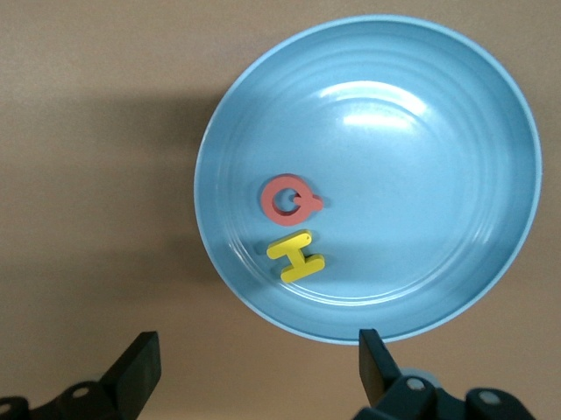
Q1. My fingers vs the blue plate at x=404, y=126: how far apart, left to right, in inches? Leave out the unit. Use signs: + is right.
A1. 3.3

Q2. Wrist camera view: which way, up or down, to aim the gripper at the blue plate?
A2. up

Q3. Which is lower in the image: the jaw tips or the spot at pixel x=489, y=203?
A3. the jaw tips

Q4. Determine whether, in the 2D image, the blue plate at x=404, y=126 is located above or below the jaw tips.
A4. above

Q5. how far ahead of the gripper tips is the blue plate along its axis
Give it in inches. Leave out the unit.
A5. 1.9

